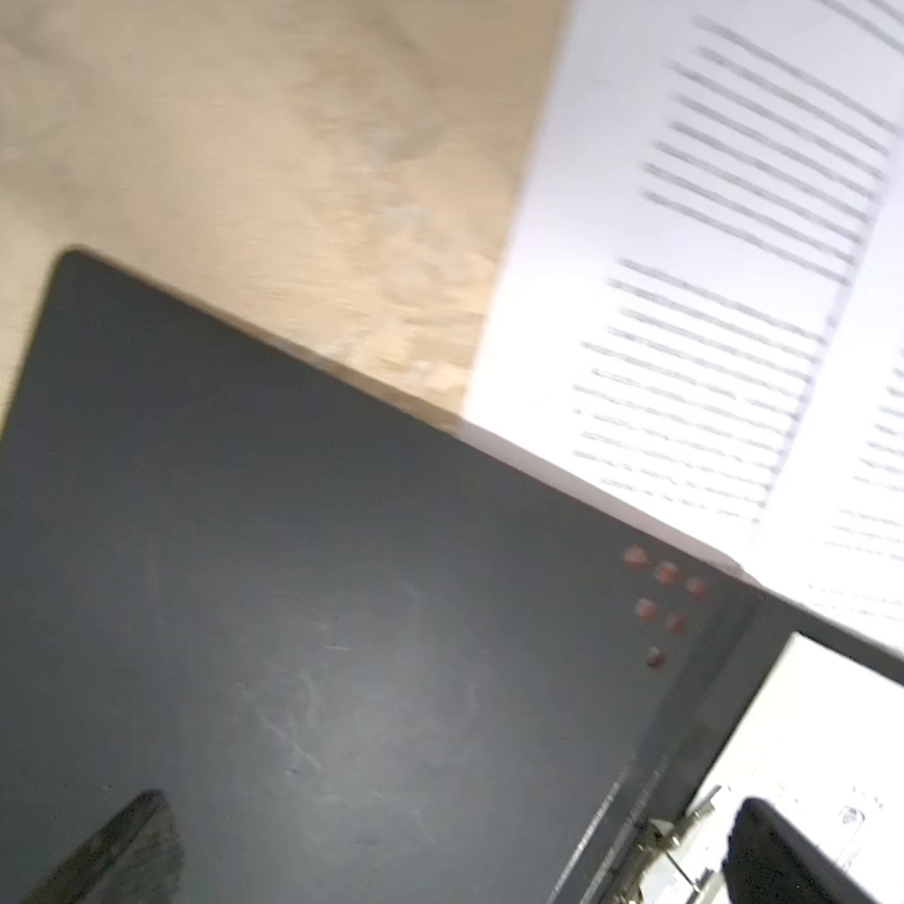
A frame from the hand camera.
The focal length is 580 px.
Operator: Estimate how much forward motion is left before the fingertips draw level with the open folder at pixel (292,537). (Unit: inches) Round it.
Robot: 4
Operator: Quick one: is the open folder at pixel (292,537) leftward of the tool tip? True or false?
Robot: True
